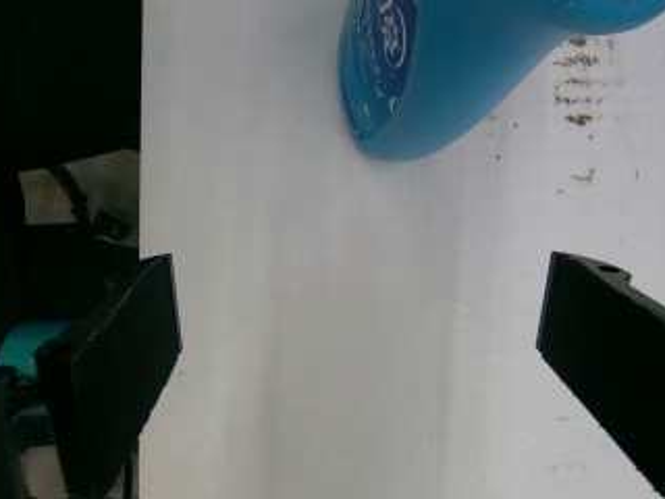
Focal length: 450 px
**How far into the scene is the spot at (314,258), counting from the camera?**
About 0.231 m

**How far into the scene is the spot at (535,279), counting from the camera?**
About 0.255 m

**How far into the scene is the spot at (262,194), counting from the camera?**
About 0.227 m

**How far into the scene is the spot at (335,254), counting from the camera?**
About 0.233 m

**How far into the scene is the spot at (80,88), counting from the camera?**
About 0.338 m

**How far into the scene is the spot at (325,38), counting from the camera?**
About 0.236 m

